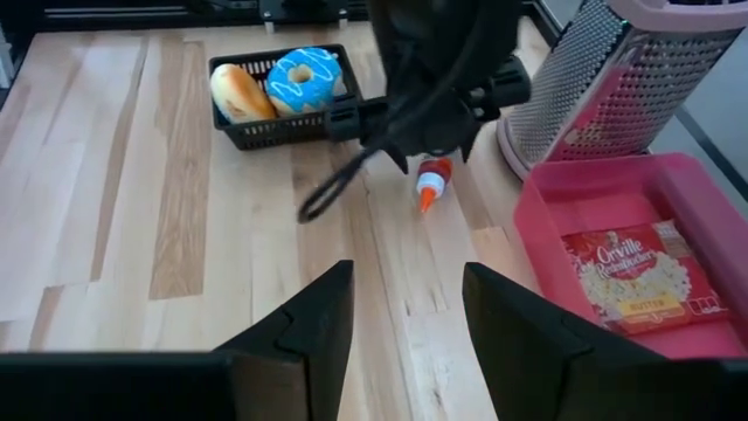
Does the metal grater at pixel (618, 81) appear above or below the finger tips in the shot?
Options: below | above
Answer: above
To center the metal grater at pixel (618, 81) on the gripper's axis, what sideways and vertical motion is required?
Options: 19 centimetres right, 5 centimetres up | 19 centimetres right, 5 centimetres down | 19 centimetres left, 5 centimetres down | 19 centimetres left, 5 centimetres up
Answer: 19 centimetres right, 5 centimetres up
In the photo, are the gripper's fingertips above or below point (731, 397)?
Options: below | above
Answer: above
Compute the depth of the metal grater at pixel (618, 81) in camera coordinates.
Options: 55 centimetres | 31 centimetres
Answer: 31 centimetres
